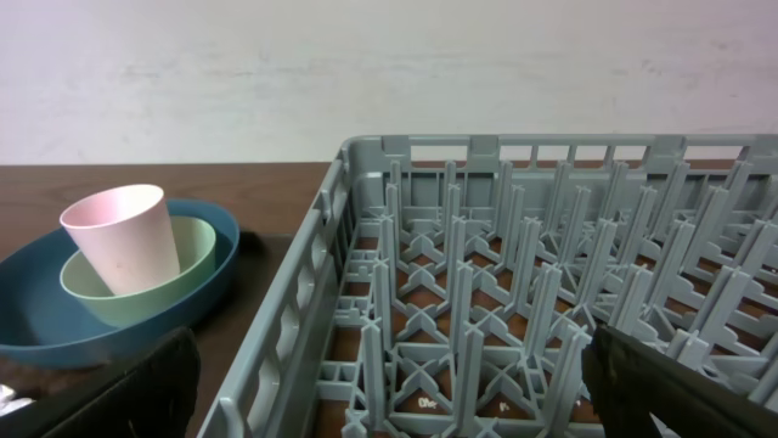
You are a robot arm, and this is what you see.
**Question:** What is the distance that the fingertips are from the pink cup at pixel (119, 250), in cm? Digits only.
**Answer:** 29.3

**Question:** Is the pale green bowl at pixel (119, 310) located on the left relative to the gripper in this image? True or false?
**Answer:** true

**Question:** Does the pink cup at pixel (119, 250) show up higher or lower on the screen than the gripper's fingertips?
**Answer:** higher

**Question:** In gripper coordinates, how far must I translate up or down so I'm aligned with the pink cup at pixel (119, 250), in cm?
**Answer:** down 7.8

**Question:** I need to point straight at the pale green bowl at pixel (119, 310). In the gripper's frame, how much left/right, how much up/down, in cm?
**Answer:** left 19.8, then down 11.3

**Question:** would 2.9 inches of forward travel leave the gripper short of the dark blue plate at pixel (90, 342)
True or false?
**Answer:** true

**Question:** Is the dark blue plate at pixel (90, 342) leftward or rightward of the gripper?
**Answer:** left

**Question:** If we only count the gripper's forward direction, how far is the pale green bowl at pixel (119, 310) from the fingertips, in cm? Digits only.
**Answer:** 16.2

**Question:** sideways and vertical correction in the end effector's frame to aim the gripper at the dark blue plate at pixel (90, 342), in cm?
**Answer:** left 19.3, then down 10.9

